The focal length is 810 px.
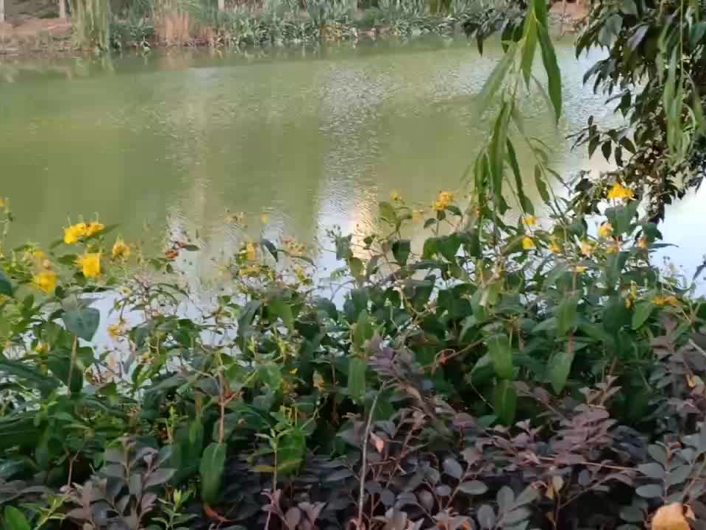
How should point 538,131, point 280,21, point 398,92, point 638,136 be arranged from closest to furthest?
point 638,136
point 538,131
point 398,92
point 280,21

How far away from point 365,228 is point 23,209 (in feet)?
5.75

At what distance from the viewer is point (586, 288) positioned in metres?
1.10

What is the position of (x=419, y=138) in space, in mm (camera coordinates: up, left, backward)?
(777, -410, -4971)

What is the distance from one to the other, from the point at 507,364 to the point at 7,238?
2.68 m

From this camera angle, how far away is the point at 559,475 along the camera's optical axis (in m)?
0.69

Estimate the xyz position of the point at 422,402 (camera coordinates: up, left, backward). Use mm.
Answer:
(-136, -69, -801)

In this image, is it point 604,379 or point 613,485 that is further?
point 604,379

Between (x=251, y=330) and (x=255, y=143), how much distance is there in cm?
416

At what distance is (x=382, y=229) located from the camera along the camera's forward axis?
2021 millimetres

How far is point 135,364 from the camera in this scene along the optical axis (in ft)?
4.33

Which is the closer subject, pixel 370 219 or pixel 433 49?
pixel 370 219

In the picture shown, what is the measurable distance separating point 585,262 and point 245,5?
38.8 feet

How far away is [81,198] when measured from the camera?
3.87 metres

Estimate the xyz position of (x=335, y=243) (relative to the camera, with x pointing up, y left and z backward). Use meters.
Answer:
(0.03, 0.03, -1.23)

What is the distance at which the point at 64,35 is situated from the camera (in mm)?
11693

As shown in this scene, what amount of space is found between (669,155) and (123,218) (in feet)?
8.46

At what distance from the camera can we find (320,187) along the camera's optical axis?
3.96 metres

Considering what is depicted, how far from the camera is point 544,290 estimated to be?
1.08 meters

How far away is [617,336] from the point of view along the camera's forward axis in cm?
96

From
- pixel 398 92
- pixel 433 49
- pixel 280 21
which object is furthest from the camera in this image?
pixel 280 21

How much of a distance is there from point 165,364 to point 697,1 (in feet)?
2.91

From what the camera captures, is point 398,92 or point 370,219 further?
point 398,92
